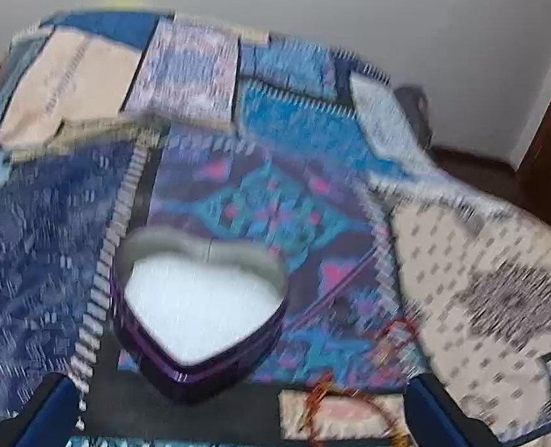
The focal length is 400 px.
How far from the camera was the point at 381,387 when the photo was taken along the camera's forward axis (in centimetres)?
21.7

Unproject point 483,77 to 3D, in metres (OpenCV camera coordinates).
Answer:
(1.015, -0.730, 1.655)

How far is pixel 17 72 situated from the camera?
469 mm

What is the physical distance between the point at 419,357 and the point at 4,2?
1.58 meters

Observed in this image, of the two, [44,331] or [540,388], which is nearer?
[44,331]

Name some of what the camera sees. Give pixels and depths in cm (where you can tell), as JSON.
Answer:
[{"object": "heart-shaped tin", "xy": [197, 318], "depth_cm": 18.7}, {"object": "beaded bracelet", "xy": [352, 441]}]

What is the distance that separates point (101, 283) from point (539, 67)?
2.25 m

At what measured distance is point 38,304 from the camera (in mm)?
197

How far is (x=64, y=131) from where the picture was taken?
45.1 centimetres

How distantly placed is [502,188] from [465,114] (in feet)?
1.45

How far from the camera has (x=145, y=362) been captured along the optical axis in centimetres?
17.5

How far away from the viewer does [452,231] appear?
35.3cm

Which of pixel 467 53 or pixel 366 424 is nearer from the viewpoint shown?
pixel 366 424

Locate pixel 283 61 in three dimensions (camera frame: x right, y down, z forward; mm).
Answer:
(20, -310, 717)

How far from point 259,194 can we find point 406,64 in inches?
60.69

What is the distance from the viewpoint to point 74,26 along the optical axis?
570 mm

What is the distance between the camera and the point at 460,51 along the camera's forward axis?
1.55m

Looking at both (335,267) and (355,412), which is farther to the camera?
(335,267)
